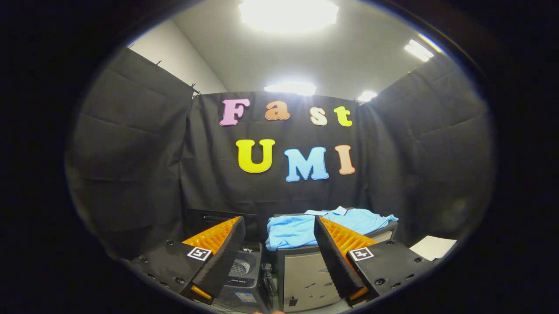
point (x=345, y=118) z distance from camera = 1.34 m
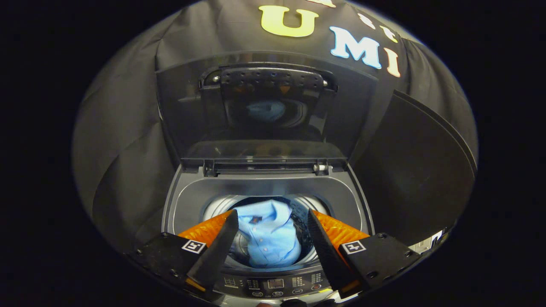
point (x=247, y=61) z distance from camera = 0.13 m
